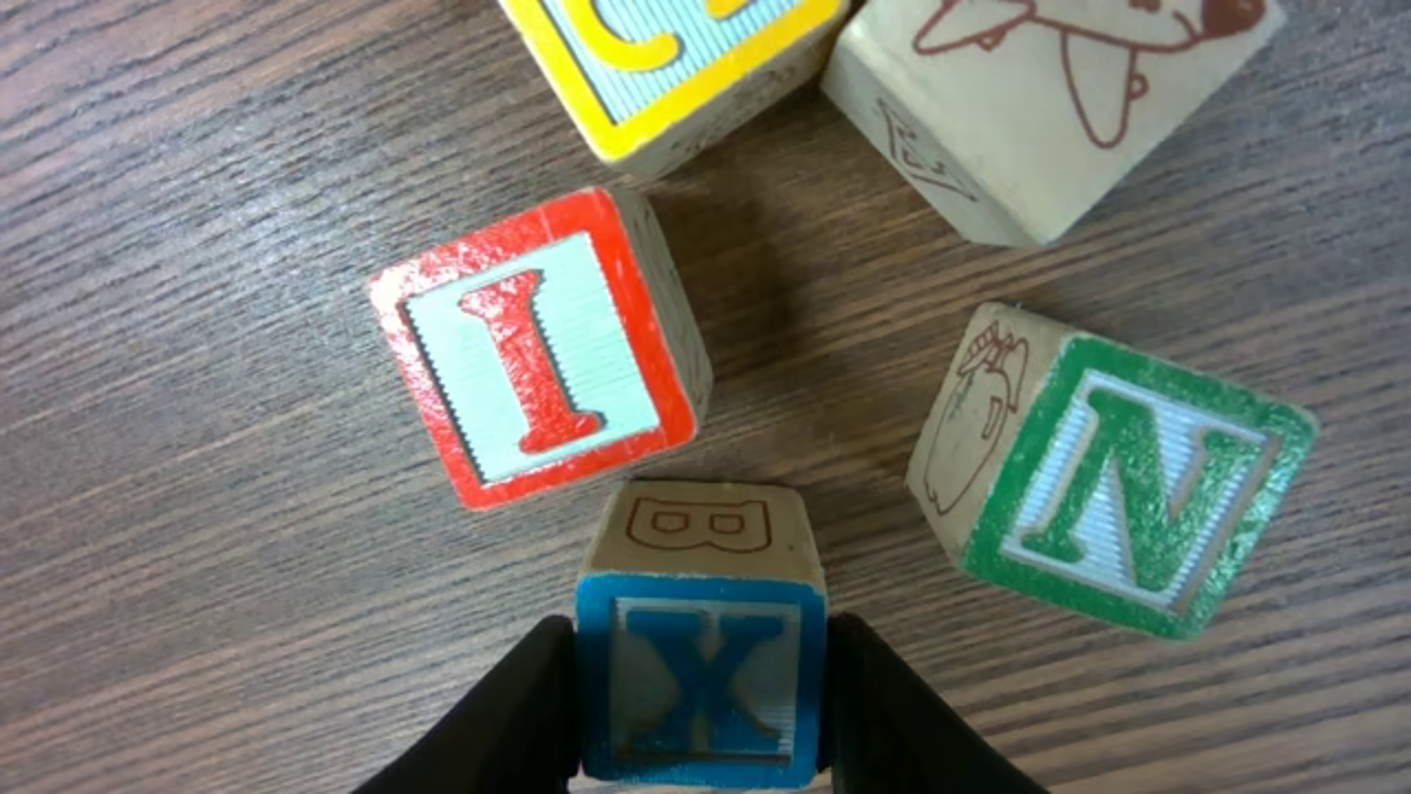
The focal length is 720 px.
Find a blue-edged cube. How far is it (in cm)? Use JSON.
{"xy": [702, 598], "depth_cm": 8.4}
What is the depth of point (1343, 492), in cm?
10.7
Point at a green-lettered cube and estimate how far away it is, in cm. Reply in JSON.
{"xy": [1105, 464], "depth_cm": 7.8}
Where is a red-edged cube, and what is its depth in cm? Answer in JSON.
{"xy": [536, 318], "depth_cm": 7.8}
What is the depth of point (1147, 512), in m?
0.08
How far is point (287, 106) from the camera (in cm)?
10.4
